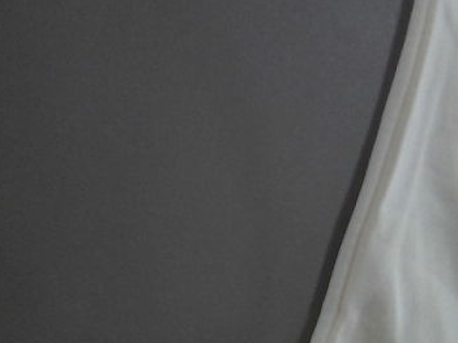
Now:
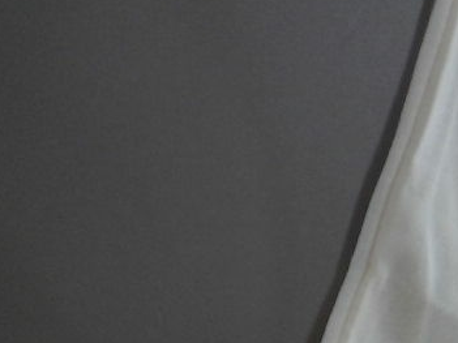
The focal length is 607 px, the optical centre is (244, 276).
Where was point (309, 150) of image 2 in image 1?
[280, 201]
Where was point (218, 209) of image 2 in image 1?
[193, 259]
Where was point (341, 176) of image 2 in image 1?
[311, 225]
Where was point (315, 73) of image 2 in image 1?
[284, 127]
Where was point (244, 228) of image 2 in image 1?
[218, 278]
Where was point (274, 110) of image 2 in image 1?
[246, 163]
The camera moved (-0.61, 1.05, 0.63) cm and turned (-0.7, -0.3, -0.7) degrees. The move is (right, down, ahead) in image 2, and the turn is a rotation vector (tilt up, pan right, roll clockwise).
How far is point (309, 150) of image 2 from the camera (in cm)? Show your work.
Match in image 1: (280, 201)
Lens distortion: small
With the camera's turn undone = (280, 201) rotated by (0.7, 0.3, 0.7) degrees = (284, 194)
Shift in y = 194 - 150 = 44 px
Pixels from centre = 194 - 276 = -82 px
Depth = (focal length * move down - pixels from centre * move ahead) / shift = (607 * 1.05 - (-82) * 0.63) / 44 = (637.35 - (-51.66)) / 44 = 689.01 / 44 = 15.7 cm
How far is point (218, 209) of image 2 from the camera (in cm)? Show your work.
Match in image 1: (193, 259)
Lens distortion: small
With the camera's turn undone = (193, 259) rotated by (0.7, 0.3, 0.7) degrees = (196, 251)
Shift in y = 251 - 209 = 42 px
Pixels from centre = 251 - 276 = -25 px
Depth = (focal length * move down - pixels from centre * move ahead) / shift = (607 * 1.05 - (-25) * 0.63) / 42 = (637.35 - (-15.75)) / 42 = 653.1 / 42 = 15.6 cm
